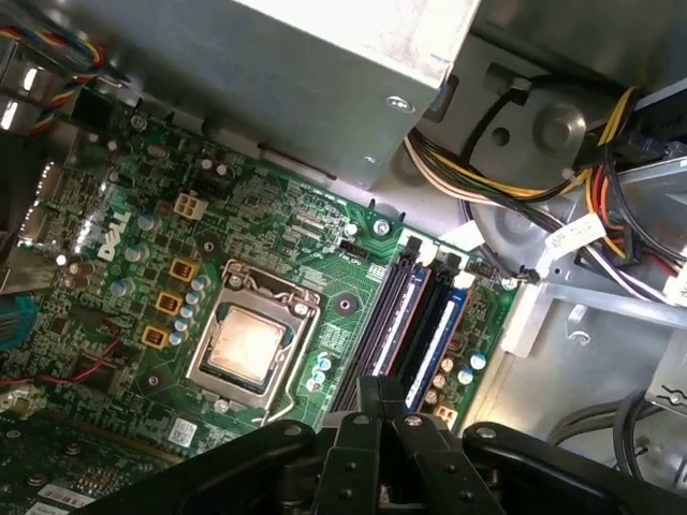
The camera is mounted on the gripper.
Give me the depth of the surface at (492, 21). Use mm. Roughly is fine.
Approximately 210mm.
I want the depth gap: how far behind the surface at (399, 26) is the surface at (362, 168) (mm)? Roughly is fine.
Approximately 97mm.
What's the range from the camera to the surface at (272, 449) (mm)? Roughly is fine.
Approximately 98mm.
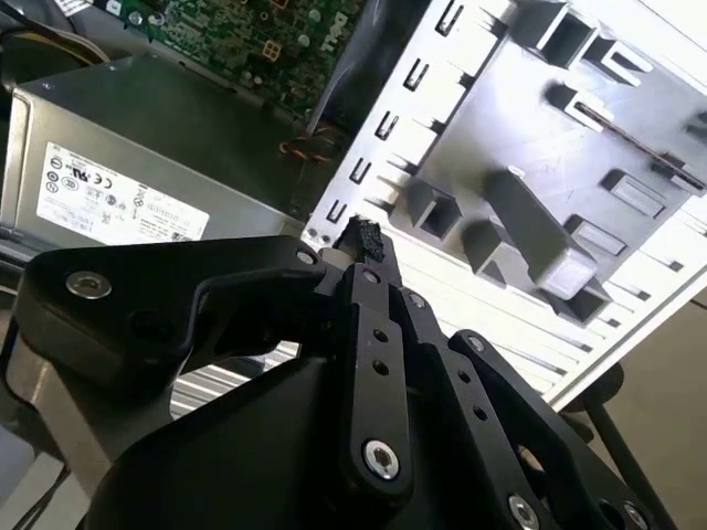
Give me the depth of the surface at (456, 137). Use mm. Roughly is fine.
Approximately 346mm.
What's the range from the camera to the surface at (346, 63) (mm)? Roughly is fine.
Approximately 180mm.
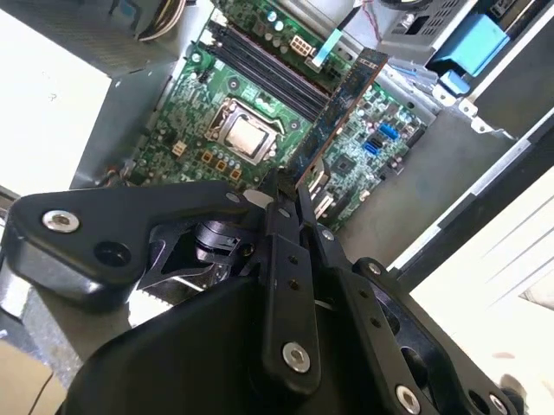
Give me the depth of the surface at (329, 246). Use mm. Roughly is fine.
Approximately 120mm.
What's the range from the camera to the surface at (524, 33) (mm)? Roughly is fine.
Approximately 199mm.
